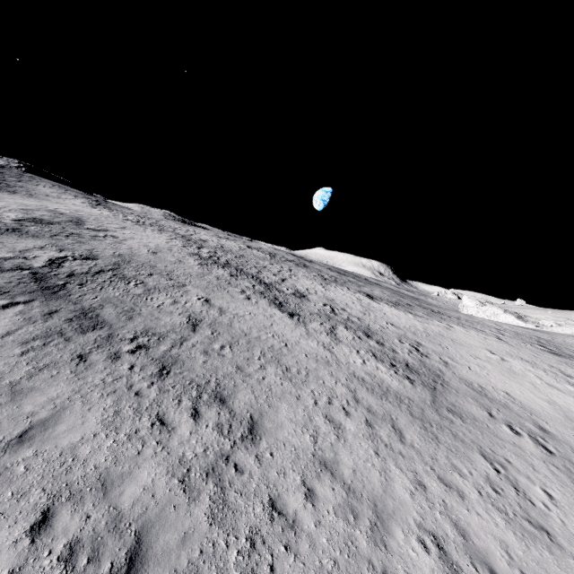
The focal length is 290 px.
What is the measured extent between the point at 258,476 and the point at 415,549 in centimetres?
418

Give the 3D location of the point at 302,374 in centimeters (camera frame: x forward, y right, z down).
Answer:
(1336, 73, 407)

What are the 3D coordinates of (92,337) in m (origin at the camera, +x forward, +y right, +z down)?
(11.53, -7.80, 2.04)

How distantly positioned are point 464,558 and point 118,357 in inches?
475

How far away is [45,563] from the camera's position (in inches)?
198

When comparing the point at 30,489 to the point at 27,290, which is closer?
the point at 30,489

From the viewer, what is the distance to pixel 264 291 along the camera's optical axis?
25.5m

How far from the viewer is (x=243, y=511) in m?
6.81

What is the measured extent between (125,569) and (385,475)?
7.08 m

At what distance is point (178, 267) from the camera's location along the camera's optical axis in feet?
82.8

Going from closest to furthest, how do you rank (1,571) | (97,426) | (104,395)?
1. (1,571)
2. (97,426)
3. (104,395)

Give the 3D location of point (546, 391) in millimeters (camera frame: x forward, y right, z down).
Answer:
(18078, 16355, 6582)

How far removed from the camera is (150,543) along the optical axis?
18.8 feet

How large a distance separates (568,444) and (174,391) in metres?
17.2

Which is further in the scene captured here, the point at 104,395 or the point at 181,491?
the point at 104,395

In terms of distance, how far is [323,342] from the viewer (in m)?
17.7

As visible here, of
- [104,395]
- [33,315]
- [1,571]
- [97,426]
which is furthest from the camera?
[33,315]

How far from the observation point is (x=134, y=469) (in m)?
7.02

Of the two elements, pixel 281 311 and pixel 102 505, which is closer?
pixel 102 505

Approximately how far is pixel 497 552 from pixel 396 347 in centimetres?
1306

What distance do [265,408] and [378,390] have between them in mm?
6156

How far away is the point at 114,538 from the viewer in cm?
564

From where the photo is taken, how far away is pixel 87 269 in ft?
60.1
